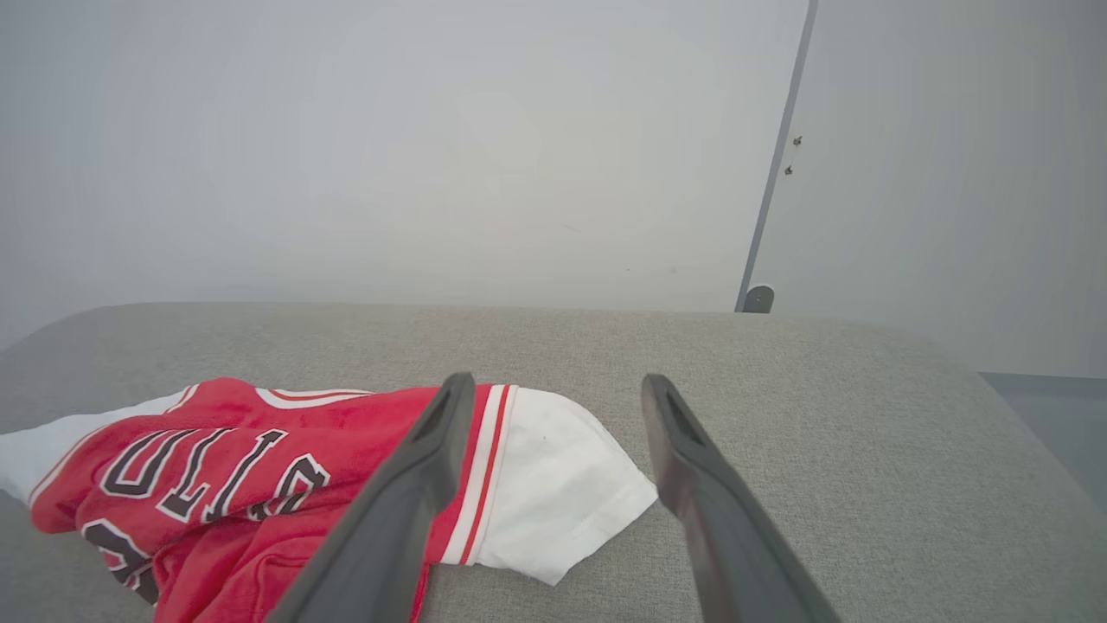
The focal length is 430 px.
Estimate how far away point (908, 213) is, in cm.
56.0
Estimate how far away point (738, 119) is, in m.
0.499
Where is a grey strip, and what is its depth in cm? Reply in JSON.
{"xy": [801, 53], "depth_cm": 46.0}
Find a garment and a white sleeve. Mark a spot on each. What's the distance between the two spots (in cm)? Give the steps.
Garment: pixel (205, 478), depth ≈ 22.0 cm
White sleeve: pixel (574, 491), depth ≈ 24.5 cm
Gap in the image plane ≈ 19.6 cm
Depth gap = 24.5 − 22.0 = 2.5 cm
Straight-line distance = √(gap in the image plane² + depth gap²) = √(19.6² + 2.5²) = 19.8 cm
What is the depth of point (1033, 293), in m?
0.588
